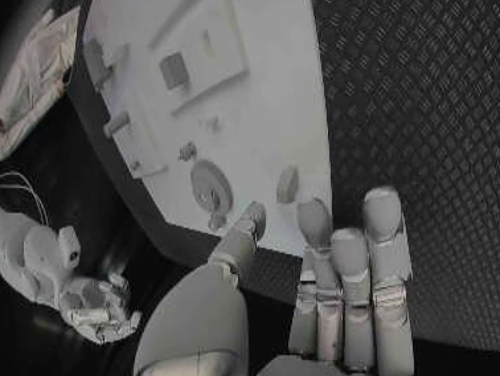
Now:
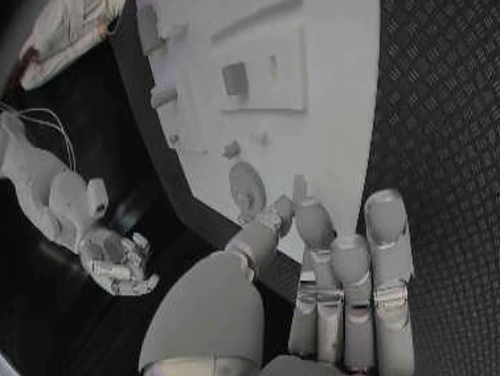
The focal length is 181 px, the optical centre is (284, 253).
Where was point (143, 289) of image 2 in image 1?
[127, 330]
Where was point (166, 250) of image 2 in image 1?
[157, 291]
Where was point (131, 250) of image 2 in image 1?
[109, 292]
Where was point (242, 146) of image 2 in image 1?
[197, 144]
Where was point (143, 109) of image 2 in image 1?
[106, 150]
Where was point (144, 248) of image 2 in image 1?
[122, 286]
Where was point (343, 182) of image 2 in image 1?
[304, 135]
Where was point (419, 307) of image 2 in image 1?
[423, 255]
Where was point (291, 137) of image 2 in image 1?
[240, 109]
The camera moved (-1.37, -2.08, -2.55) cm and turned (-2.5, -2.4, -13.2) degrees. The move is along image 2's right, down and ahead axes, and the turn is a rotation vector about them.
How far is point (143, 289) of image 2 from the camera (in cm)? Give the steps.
Same point in image 1: (127, 330)
Lens distortion: too large to triangulate
Estimated depth ≈ 25.9 cm
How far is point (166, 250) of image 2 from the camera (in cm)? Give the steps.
Same point in image 1: (157, 291)
Lens distortion: too large to triangulate
Estimated depth ≈ 113.1 cm
